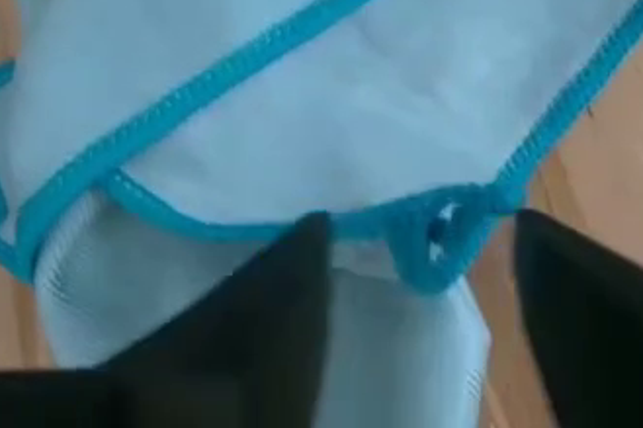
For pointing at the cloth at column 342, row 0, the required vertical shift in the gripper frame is up.
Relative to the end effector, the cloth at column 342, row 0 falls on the left.
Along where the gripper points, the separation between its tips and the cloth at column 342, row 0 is 0.05 metres.
